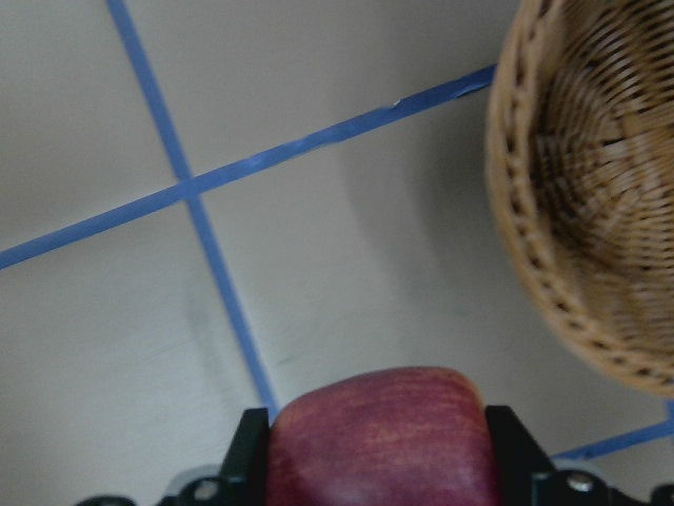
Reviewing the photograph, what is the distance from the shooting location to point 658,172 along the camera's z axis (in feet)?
0.883

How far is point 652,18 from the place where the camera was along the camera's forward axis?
0.256 metres

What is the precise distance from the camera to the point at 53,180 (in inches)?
11.38

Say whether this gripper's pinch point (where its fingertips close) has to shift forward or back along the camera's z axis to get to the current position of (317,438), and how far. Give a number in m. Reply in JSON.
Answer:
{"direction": "back", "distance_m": 0.032}

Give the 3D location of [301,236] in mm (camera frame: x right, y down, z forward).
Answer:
(-22, -10, 289)

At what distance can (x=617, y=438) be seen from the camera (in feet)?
1.003

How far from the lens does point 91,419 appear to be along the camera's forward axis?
0.317 metres

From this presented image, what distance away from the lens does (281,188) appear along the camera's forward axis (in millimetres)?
285

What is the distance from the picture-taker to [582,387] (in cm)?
30.0

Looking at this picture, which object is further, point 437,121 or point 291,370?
point 291,370

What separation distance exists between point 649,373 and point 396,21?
0.217m

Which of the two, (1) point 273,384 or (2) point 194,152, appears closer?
(2) point 194,152

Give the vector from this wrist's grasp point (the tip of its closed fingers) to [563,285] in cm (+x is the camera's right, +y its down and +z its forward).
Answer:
(8.9, -4.3, 5.9)

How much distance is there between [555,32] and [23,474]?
1.347ft

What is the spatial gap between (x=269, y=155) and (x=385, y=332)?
0.414 ft

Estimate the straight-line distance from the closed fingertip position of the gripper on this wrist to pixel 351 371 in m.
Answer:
0.145

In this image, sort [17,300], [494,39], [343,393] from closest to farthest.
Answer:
[343,393], [494,39], [17,300]

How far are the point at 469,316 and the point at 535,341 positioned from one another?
1.70 inches

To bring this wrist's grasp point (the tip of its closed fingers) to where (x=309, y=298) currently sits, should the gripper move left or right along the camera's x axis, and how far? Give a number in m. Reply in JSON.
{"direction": "left", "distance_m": 0.030}

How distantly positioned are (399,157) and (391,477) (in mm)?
195

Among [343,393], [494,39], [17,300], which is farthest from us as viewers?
[17,300]

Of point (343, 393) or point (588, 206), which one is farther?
point (588, 206)

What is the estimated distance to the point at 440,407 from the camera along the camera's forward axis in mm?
128

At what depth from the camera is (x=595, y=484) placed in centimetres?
10.5

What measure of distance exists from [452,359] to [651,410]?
12.8 cm

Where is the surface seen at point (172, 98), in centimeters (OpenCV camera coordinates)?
(-9.5, -8.8, 27.8)

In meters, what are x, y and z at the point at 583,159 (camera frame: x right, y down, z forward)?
(0.135, -0.052, 0.270)
